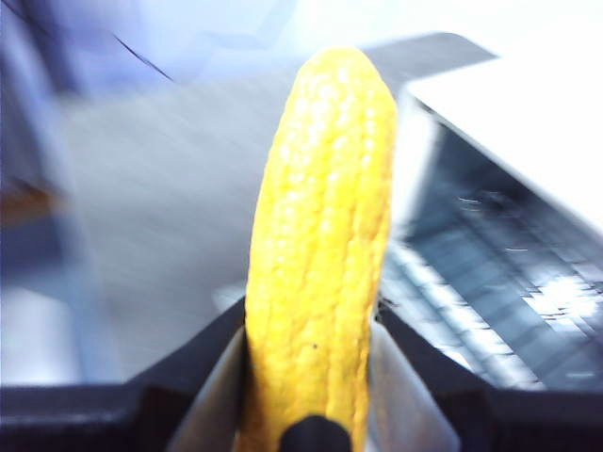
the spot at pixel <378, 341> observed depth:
11 cm.
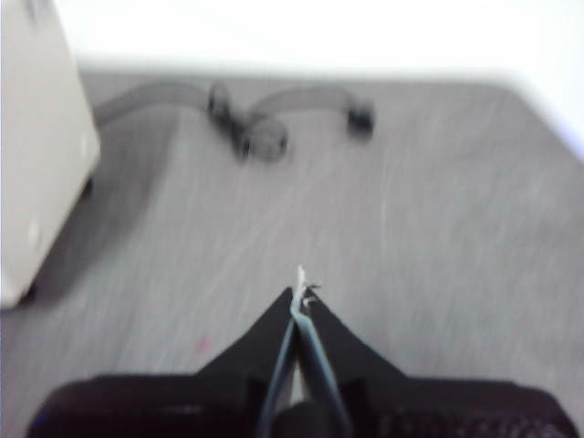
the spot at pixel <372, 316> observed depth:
34 cm.
